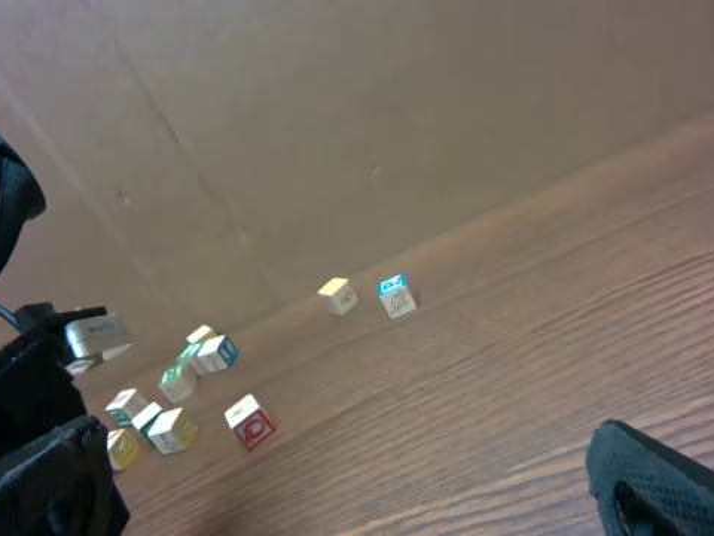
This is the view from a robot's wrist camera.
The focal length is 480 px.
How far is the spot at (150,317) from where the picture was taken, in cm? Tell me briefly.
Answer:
About 67.5 cm.
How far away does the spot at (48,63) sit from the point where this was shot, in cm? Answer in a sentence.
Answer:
I'd say 53.3 cm.
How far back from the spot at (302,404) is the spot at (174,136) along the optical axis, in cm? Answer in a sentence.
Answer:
The spot at (174,136) is farther by 12.1 cm.
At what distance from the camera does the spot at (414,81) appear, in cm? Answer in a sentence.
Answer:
It's 55.4 cm away.
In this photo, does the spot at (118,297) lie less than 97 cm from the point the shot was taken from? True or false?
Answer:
True.
